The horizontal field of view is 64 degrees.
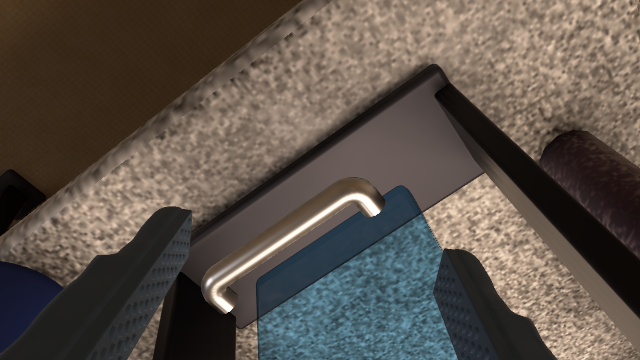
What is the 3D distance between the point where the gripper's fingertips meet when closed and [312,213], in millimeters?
95

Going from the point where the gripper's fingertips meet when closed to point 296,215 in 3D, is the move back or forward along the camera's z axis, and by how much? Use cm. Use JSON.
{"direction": "forward", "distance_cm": 9.8}

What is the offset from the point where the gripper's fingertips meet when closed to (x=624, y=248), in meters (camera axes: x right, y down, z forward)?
(0.116, 0.002, 0.026)

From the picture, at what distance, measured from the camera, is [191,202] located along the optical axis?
394mm

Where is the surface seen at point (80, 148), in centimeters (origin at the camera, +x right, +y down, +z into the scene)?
(-52.6, -6.9, 112.7)

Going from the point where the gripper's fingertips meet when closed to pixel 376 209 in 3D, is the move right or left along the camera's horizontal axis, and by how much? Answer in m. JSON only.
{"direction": "right", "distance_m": 0.031}

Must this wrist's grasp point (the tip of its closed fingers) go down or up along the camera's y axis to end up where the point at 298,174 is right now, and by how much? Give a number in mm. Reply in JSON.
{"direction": "up", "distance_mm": 27}

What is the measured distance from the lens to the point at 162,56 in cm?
105.3

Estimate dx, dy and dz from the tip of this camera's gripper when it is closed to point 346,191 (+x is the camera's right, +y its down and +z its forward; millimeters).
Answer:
(15, -18, 91)

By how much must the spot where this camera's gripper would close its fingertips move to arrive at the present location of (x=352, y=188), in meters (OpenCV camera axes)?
(0.018, -0.019, 0.092)

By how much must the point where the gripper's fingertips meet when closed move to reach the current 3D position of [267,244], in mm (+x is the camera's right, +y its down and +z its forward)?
(-26, 10, 101)

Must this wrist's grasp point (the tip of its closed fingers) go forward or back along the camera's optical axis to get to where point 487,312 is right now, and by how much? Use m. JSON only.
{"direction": "back", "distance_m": 0.038}

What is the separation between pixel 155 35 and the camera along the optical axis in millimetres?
1031

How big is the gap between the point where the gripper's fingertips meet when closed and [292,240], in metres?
0.103

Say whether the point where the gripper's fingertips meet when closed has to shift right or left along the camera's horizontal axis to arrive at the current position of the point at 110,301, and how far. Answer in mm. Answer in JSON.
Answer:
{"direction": "left", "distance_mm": 43}

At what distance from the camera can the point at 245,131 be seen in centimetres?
37.1

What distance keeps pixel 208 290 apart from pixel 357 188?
98mm

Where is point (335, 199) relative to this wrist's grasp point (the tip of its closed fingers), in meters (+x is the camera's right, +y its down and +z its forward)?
(0.009, -0.014, 0.093)
